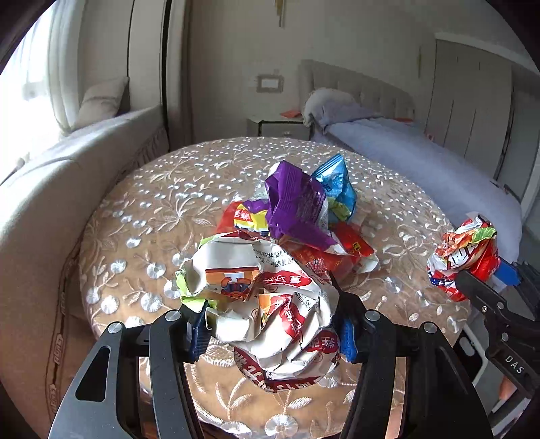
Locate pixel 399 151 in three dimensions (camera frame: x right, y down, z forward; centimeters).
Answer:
(73.4, -42.4, 96.7)

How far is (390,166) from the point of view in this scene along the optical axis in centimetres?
99.7

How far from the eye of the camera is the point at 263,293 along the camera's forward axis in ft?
0.23

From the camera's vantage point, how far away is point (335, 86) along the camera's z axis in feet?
5.56

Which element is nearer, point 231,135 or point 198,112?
point 198,112

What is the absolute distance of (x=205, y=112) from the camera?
159.6 centimetres

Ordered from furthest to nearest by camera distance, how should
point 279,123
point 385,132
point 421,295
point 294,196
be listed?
1. point 279,123
2. point 385,132
3. point 421,295
4. point 294,196

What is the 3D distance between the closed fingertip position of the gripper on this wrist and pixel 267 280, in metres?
0.06

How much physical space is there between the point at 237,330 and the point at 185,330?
0.074ft

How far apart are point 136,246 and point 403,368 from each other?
0.33 metres

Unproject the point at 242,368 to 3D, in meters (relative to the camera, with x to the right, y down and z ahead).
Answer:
(-0.012, 0.061, 0.073)

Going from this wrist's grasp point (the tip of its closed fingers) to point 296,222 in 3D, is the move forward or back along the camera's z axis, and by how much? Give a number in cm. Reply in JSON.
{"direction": "forward", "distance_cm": 2.8}

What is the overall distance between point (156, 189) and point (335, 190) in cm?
32.0

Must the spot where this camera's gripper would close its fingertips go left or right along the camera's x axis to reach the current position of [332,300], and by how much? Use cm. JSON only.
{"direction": "right", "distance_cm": 2.4}

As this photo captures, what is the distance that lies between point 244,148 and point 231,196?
0.901 ft

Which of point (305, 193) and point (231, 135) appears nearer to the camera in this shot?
point (305, 193)

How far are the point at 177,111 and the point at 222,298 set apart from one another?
1.48 m

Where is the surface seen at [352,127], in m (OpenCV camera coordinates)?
(0.597, -0.726, 1.319)

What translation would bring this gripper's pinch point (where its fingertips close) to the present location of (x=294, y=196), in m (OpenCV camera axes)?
(0.019, -0.059, 0.039)

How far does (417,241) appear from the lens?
0.27m

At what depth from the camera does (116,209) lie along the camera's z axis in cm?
29.5

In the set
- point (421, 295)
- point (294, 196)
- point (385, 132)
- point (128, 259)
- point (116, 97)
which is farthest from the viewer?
point (385, 132)

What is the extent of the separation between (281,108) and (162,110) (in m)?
1.15

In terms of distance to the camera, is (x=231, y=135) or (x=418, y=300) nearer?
(x=418, y=300)

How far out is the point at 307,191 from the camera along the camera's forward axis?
0.18 m

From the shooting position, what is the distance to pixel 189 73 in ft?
4.30

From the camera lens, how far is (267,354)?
62mm
